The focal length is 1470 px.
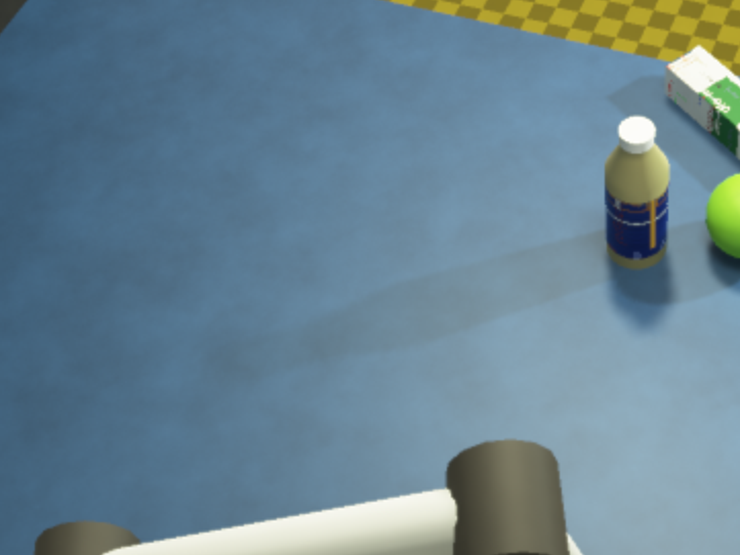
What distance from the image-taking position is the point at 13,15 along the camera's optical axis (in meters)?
1.669

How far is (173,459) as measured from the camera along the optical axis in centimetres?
128.7

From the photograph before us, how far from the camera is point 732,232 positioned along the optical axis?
1282mm

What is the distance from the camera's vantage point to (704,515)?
117.6cm

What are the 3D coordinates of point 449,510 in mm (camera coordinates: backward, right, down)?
(-743, 41, 119)

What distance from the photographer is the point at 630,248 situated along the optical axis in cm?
131.6

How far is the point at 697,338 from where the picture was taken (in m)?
1.281

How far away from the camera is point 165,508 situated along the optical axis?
1.258 meters

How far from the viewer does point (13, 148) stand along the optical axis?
154.6cm

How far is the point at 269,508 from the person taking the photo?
4.076 ft
